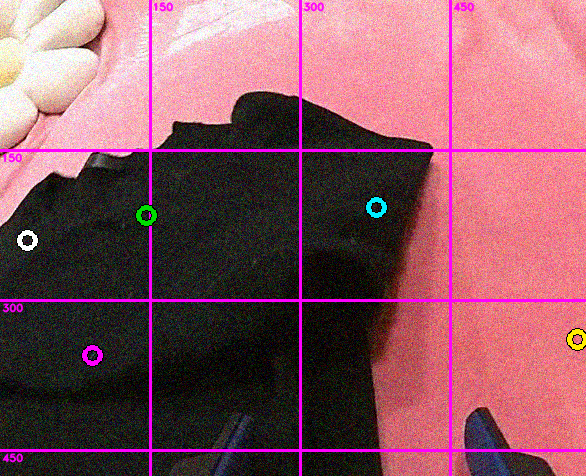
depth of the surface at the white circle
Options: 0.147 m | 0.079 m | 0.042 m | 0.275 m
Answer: 0.275 m
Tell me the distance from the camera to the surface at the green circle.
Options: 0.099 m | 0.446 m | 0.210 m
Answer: 0.210 m
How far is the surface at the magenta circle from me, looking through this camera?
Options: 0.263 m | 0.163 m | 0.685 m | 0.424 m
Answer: 0.163 m
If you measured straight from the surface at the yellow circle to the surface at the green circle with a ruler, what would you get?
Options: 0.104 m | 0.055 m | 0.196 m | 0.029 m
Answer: 0.196 m
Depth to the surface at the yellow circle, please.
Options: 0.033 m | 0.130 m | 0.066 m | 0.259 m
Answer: 0.130 m
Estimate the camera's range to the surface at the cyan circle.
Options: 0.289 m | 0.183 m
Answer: 0.183 m
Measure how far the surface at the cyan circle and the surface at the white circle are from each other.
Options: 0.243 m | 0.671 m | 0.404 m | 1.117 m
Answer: 0.243 m
